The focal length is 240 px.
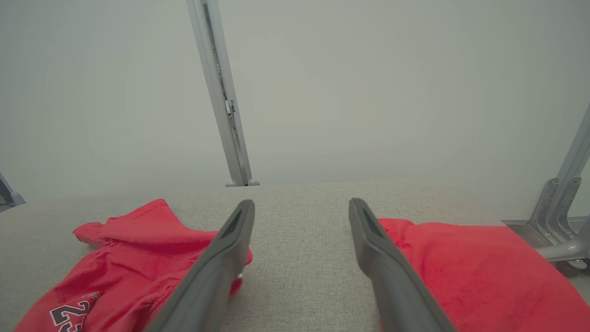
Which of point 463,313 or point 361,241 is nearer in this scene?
point 361,241

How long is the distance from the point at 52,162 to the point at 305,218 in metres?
1.034

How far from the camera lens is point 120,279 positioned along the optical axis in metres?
0.258

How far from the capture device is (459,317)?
0.192 meters

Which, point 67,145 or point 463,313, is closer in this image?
point 463,313

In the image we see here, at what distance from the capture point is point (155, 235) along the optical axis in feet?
0.864

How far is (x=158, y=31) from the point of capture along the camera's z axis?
0.626 metres

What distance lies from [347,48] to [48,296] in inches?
27.34

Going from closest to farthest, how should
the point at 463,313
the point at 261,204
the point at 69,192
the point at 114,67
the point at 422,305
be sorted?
1. the point at 422,305
2. the point at 463,313
3. the point at 261,204
4. the point at 114,67
5. the point at 69,192

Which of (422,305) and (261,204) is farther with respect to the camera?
(261,204)

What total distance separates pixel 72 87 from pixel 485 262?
106.7 centimetres

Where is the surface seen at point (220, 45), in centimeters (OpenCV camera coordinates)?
(-20.0, -32.5, 63.7)

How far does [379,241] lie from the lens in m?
0.082

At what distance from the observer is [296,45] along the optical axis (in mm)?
619

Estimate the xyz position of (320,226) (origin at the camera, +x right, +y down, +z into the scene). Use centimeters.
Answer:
(3.8, 9.1, 35.0)

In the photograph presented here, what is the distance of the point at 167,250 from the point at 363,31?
0.625m

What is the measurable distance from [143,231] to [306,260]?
20.7cm

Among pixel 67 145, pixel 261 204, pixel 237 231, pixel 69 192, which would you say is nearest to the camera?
pixel 237 231

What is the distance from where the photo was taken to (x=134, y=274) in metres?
0.257

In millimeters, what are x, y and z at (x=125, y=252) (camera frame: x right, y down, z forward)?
(-201, 102, 276)

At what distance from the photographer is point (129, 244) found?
27.9cm

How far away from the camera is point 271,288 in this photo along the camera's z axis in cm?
25.8

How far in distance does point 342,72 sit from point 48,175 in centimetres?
113.2
